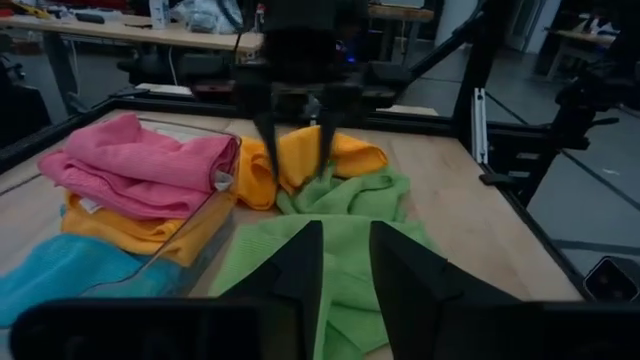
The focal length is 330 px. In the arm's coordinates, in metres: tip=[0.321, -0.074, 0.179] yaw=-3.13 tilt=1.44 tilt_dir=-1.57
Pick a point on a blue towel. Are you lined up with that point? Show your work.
Blue towel: pixel (74, 263)
Spot straight below the gripper: below the image
Offset right in the image ~ -0.198 m
Offset up in the image ~ 0.110 m
Image right, in the arm's axes = (cos(yaw), sin(yaw)) = (cos(-3.13), sin(-3.13)) = (-1.000, -0.012)
Image up, in the arm's axes = (-sin(yaw), cos(yaw)) = (0.012, -1.000)
Move = offset right * image right + offset up * image up = -0.198 * (-1.000, -0.012) + 0.110 * (0.012, -1.000) = (0.199, -0.108) m
Target = tip + move = (0.321, -0.074) + (0.199, -0.108) = (0.520, -0.182) m
Distance to move = sqrt(0.199**2 + (-0.108)**2) = 0.226 m
Lined up (within 0.02 m)? 0.226 >= 0.02, so no
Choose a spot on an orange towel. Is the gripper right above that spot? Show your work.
Orange towel: pixel (138, 235)
Spot straight below the gripper: below the image
Offset right in the image ~ -0.164 m
Offset up in the image ~ 0.148 m
Image right, in the arm's axes = (cos(yaw), sin(yaw)) = (cos(-3.13), sin(-3.13)) = (-1.000, -0.012)
Image up, in the arm's axes = (-sin(yaw), cos(yaw)) = (0.012, -1.000)
Move = offset right * image right + offset up * image up = -0.164 * (-1.000, -0.012) + 0.148 * (0.012, -1.000) = (0.166, -0.146) m
Target = tip + move = (0.321, -0.074) + (0.166, -0.146) = (0.487, -0.220) m
Distance to move = sqrt(0.166**2 + (-0.146)**2) = 0.221 m
Lined up (within 0.02 m)? 0.221 >= 0.02, so no
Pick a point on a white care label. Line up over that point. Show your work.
White care label: pixel (92, 206)
Spot straight below the gripper: below the image
Offset right in the image ~ -0.213 m
Offset up in the image ~ 0.165 m
Image right, in the arm's axes = (cos(yaw), sin(yaw)) = (cos(-3.13), sin(-3.13)) = (-1.000, -0.012)
Image up, in the arm's axes = (-sin(yaw), cos(yaw)) = (0.012, -1.000)
Move = offset right * image right + offset up * image up = -0.213 * (-1.000, -0.012) + 0.165 * (0.012, -1.000) = (0.215, -0.162) m
Target = tip + move = (0.321, -0.074) + (0.215, -0.162) = (0.536, -0.236) m
Distance to move = sqrt(0.215**2 + (-0.162)**2) = 0.269 m
Lined up before moving (within 0.02 m)? 0.269 >= 0.02, so no
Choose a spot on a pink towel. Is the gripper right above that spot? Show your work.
Pink towel: pixel (143, 175)
Spot straight below the gripper: below the image
Offset right in the image ~ -0.167 m
Offset up in the image ~ 0.176 m
Image right, in the arm's axes = (cos(yaw), sin(yaw)) = (cos(-3.13), sin(-3.13)) = (-1.000, -0.012)
Image up, in the arm's axes = (-sin(yaw), cos(yaw)) = (0.012, -1.000)
Move = offset right * image right + offset up * image up = -0.167 * (-1.000, -0.012) + 0.176 * (0.012, -1.000) = (0.169, -0.174) m
Target = tip + move = (0.321, -0.074) + (0.169, -0.174) = (0.490, -0.248) m
Distance to move = sqrt(0.169**2 + (-0.174)**2) = 0.243 m
Lined up (within 0.02 m)? 0.243 >= 0.02, so no
